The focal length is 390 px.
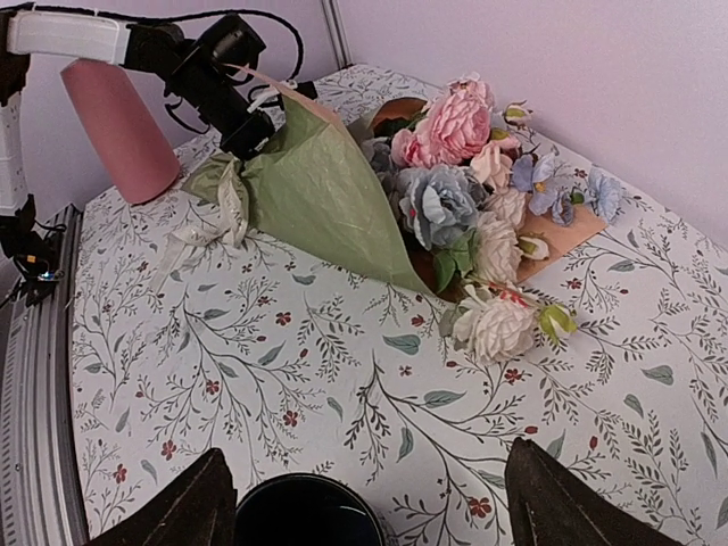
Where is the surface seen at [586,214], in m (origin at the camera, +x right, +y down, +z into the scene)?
(0.242, -0.062, 0.377)

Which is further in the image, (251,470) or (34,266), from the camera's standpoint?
(34,266)

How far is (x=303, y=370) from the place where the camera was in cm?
32.6

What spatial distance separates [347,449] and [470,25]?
0.582 metres

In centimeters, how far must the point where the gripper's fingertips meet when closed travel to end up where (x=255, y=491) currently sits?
12.9

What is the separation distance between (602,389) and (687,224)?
0.818ft

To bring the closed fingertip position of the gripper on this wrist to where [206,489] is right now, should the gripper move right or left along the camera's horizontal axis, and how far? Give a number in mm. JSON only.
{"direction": "left", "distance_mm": 39}

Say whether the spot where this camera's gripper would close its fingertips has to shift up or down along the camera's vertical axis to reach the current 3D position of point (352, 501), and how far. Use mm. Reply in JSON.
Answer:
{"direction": "down", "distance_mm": 71}

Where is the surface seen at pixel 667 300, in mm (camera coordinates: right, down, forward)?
(283, 28, 289)

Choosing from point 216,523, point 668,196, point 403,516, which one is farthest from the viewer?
point 668,196

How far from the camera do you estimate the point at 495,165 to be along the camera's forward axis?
327 millimetres

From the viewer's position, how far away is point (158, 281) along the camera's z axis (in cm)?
44.6

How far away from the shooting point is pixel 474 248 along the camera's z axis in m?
0.315

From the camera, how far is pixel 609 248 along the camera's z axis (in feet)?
1.124

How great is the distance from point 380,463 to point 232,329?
0.656ft

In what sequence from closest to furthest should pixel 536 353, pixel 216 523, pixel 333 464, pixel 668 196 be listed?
1. pixel 216 523
2. pixel 333 464
3. pixel 536 353
4. pixel 668 196

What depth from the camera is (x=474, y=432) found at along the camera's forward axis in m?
0.262

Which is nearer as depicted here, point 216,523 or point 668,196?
point 216,523

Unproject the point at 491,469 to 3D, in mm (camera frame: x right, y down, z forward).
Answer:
(89, 140, 241)

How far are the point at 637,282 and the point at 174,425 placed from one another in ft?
1.494

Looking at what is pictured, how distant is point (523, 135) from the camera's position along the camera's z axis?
1.635 ft

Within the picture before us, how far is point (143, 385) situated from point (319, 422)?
19.8cm

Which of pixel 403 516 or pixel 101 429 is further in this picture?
pixel 101 429

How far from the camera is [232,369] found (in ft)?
1.113

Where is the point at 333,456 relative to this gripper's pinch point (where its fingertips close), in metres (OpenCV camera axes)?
(-0.026, 0.088, 0.177)

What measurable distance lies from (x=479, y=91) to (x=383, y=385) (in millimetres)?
340

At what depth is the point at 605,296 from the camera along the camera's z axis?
0.310 m
